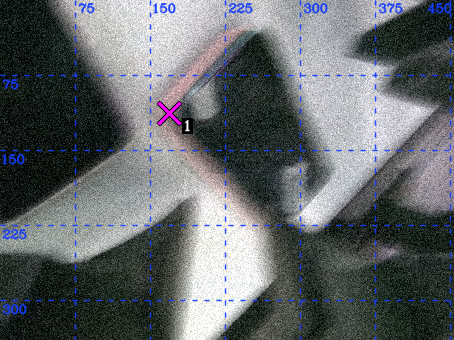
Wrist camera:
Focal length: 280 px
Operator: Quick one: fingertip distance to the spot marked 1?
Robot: Approx. 5.6 centimetres
